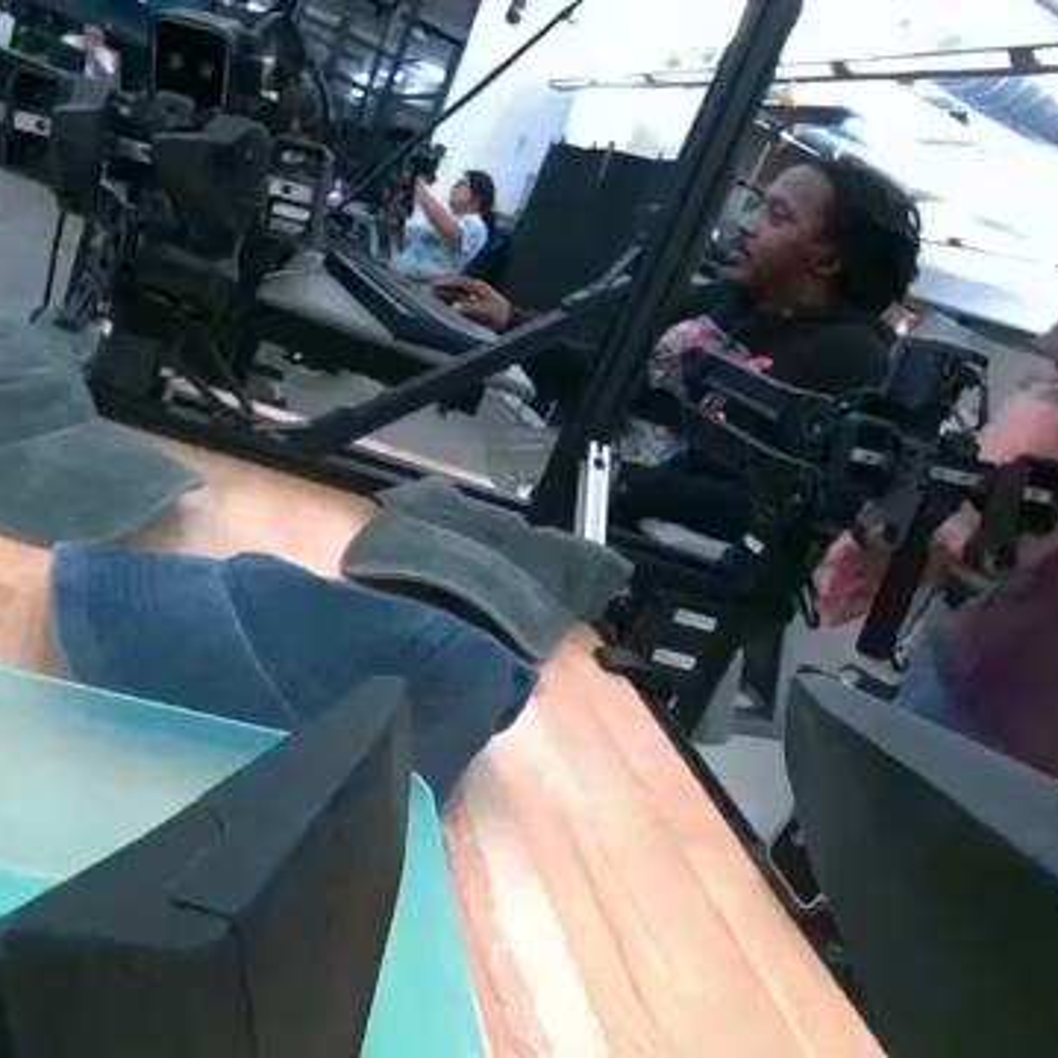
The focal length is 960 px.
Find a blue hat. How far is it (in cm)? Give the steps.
Pixel: (245, 642)
Edge pixels: (50, 576), (504, 726)
Size in pixels = sqrt((504 - 50)^2 + (726 - 576)^2) = 478 px
Physical size ≈ 20.3 cm
Depth = focal length * physical size / size in pixels = 960 * 20.3 / 478 = 40.8 cm
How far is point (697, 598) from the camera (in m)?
0.906
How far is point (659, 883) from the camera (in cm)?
43.6
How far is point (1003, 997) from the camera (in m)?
0.068
